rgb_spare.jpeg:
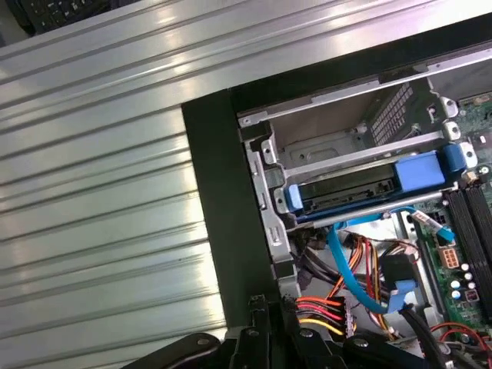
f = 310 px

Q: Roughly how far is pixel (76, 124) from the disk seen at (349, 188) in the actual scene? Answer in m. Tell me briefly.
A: Around 0.385 meters, point to point.
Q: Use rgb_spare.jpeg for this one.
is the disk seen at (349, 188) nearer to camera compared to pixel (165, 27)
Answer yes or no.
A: Yes
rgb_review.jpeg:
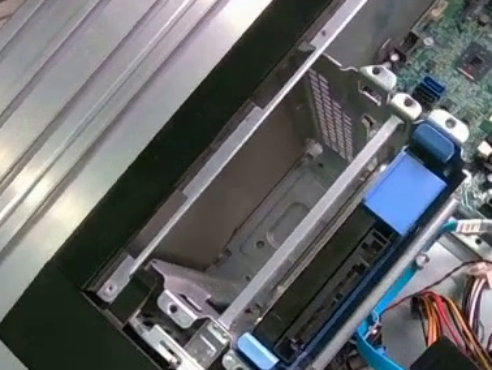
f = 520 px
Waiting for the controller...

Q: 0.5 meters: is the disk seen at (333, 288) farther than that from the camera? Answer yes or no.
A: No
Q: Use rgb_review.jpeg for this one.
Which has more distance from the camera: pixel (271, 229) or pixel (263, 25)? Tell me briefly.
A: Pixel (271, 229), by depth.
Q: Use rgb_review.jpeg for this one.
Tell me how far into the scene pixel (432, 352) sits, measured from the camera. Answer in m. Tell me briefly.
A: Depth: 0.134 meters.
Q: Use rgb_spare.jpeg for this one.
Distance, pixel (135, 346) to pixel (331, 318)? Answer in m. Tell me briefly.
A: Approximately 0.292 meters.
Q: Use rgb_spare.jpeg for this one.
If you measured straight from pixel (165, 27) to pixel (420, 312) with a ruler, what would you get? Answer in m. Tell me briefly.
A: 0.475 meters
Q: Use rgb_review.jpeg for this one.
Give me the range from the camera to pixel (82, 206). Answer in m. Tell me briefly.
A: Looks like 0.401 meters.
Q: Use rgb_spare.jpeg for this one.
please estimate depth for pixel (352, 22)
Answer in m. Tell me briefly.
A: Around 0.386 meters.
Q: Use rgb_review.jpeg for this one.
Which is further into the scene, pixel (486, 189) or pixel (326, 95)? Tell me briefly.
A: The more distant is pixel (486, 189).
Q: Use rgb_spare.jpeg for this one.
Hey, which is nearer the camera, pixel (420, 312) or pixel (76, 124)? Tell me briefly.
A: Looks like pixel (420, 312).
